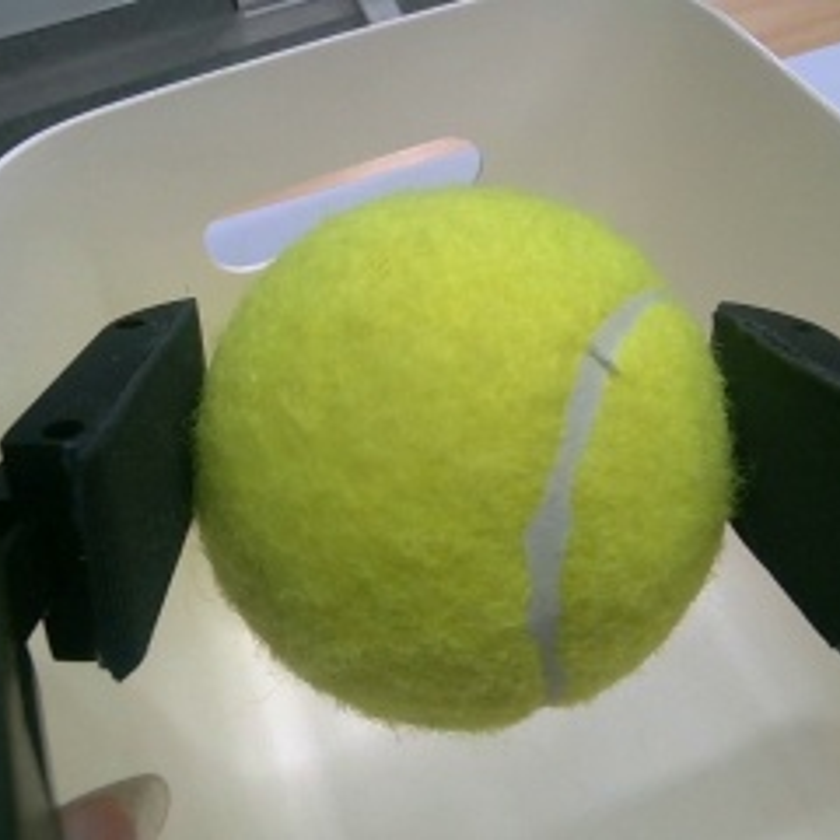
check: width of the yellow-green tennis ball < 10 cm? Answer yes or no.
Answer: yes
camera to the white plastic bin distance pls
[centimetres]
Answer: approximately 16.5 cm
